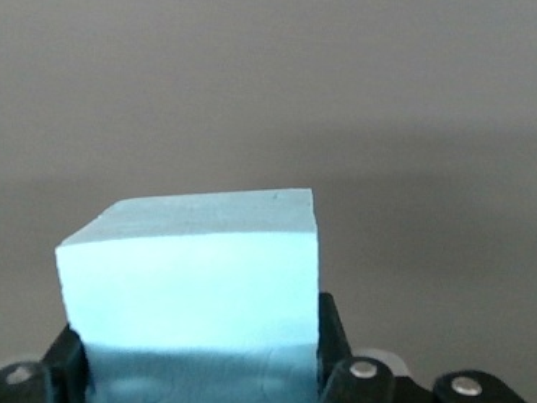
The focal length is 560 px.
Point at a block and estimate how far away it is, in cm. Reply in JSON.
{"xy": [191, 289], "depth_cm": 12.8}
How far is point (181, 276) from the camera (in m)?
0.127
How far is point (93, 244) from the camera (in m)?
0.127
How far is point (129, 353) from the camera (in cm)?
13.1
